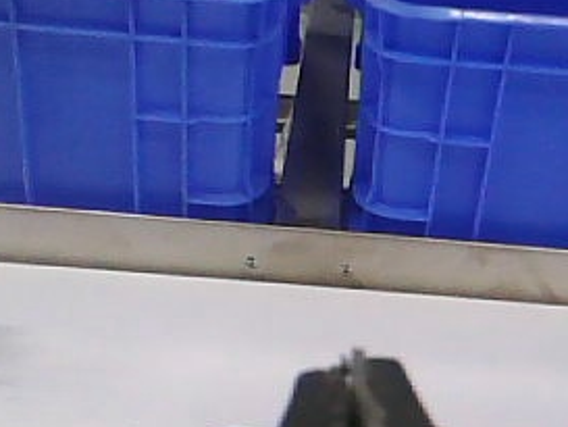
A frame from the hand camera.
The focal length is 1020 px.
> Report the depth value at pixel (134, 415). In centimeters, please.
around 49.4cm
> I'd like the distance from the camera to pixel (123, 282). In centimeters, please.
around 60.5cm
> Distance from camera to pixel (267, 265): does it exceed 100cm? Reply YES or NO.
NO
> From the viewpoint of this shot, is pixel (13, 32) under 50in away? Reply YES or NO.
YES
